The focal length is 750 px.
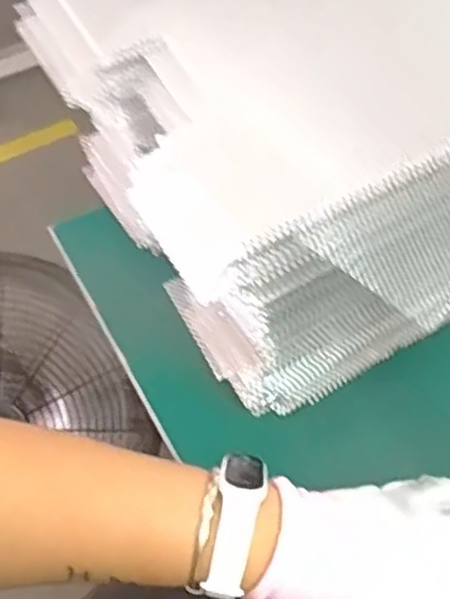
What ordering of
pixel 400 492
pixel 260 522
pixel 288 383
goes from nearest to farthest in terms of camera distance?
pixel 260 522
pixel 400 492
pixel 288 383

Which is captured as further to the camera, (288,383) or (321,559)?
(288,383)

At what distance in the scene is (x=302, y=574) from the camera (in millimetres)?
369

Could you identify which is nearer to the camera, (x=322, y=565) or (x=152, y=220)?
(x=322, y=565)

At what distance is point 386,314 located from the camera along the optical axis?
1.651 ft

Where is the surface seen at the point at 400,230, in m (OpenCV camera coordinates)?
(0.102, -0.039, 0.435)

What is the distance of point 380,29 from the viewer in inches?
21.66

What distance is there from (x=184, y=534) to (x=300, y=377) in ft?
0.56

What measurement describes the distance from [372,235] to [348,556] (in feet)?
0.58

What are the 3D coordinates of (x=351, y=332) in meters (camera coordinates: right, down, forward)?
(0.085, 0.022, 0.502)

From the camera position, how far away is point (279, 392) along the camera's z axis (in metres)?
0.51

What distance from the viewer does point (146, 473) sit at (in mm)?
372

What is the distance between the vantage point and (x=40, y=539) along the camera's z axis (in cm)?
35.5

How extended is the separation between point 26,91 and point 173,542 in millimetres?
1553

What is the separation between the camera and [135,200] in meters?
0.45

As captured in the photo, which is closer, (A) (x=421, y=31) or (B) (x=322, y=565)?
(B) (x=322, y=565)

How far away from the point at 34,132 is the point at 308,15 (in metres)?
1.36

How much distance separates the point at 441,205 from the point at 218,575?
24.4 cm

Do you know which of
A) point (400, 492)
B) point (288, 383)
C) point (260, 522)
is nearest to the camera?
point (260, 522)

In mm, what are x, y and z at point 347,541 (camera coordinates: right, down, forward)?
(65, 129, 387)

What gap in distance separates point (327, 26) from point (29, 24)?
19.8 centimetres

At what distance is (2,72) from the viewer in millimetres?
1724

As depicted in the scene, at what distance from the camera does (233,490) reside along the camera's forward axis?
0.36m
